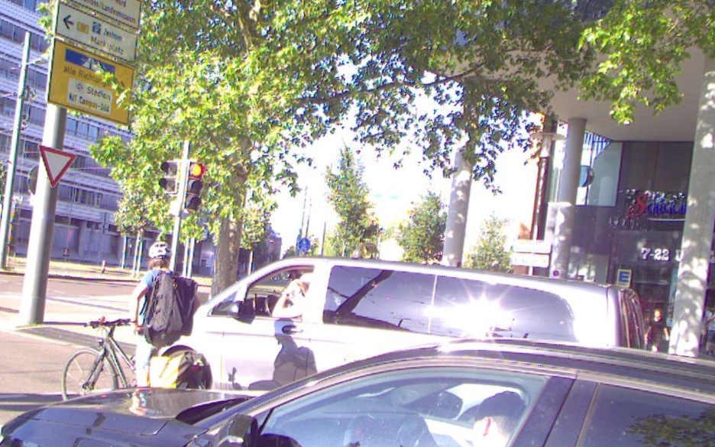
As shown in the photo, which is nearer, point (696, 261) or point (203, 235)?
point (203, 235)

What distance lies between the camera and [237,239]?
17.6 metres

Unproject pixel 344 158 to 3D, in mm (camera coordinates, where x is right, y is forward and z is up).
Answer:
(-747, 38737, 3142)

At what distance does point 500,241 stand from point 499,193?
33.3m

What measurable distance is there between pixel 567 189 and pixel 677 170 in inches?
442

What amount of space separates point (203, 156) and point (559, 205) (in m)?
24.1

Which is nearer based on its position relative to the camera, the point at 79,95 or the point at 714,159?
the point at 79,95

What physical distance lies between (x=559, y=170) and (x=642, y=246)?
7047mm

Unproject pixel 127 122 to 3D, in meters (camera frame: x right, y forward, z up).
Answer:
(-4.86, 15.62, 2.05)

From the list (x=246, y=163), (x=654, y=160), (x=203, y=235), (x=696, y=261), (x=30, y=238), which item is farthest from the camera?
(x=30, y=238)

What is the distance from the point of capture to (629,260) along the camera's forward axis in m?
36.3

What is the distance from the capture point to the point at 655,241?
35.6 meters

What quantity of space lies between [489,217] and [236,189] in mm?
41168

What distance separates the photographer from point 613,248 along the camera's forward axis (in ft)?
121

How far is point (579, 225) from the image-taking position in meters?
40.8

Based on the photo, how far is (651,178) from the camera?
1633 inches

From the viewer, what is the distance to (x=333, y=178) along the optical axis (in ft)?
127

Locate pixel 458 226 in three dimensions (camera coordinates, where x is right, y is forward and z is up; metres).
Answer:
(4.01, 31.24, -0.15)

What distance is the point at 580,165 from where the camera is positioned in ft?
120

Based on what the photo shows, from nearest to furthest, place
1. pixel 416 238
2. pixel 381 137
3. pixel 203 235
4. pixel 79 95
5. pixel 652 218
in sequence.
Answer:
pixel 79 95 < pixel 203 235 < pixel 381 137 < pixel 652 218 < pixel 416 238

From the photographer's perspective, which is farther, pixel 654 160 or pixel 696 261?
pixel 654 160

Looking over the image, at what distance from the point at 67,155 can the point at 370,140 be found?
31.7ft

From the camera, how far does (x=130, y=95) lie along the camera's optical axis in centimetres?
1562
